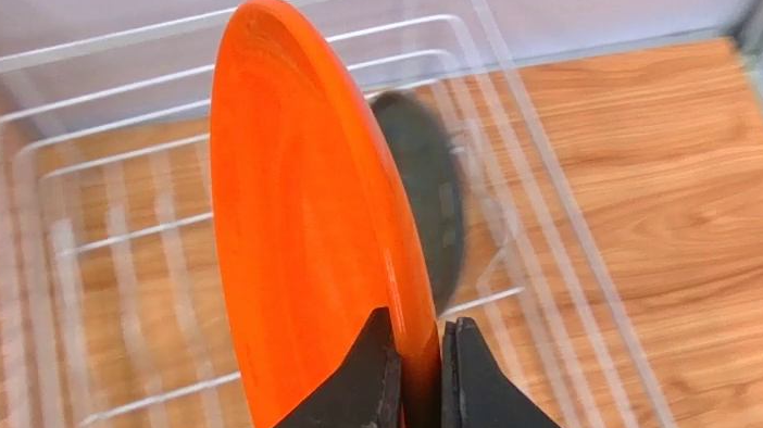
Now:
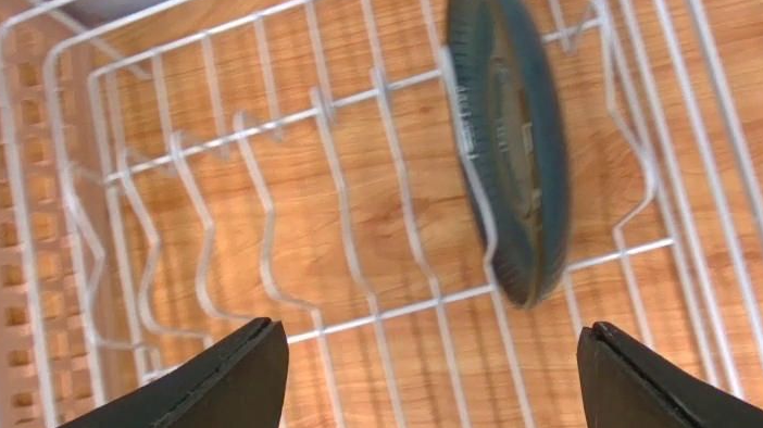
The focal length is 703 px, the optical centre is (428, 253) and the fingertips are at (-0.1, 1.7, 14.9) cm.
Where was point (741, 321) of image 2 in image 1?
[567, 350]
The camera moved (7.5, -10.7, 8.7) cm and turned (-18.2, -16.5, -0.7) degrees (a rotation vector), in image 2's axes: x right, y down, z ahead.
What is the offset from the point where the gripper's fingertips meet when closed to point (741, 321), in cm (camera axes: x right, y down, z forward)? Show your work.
Match in image 1: (567, 350)
Lens distortion: small
With the camera's turn undone = (567, 350) rotated by (18.2, 16.5, 0.7) degrees = (800, 125)
Disparity in y = 125 - 321 = -196 px
Pixels from centre = 125 - 253 = -128 px
Depth = (focal length * move down - pixels from centre * move ahead) / disparity = (703 * (-10.7) - (-128) * 8.7) / (-196) = (-7522.1 - (-1113.6)) / (-196) = -6408.5 / (-196) = 32.7 cm
Right of the camera: about 14.7 cm
Down from the camera: about 3.1 cm
Offset = (right, down, depth) - fingertips = (14.7, 3.1, 32.7) - (-0.1, 1.7, 14.9) = (14.8, 1.4, 17.8) cm
Between the fingers? no
